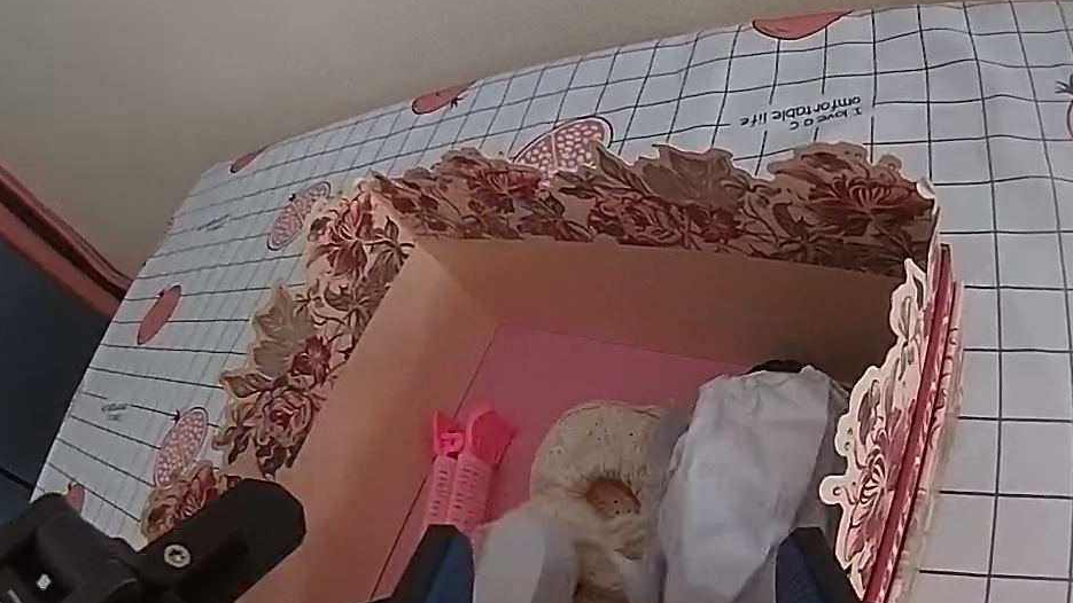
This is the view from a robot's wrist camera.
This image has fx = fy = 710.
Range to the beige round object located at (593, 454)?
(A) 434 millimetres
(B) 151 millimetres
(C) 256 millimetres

C

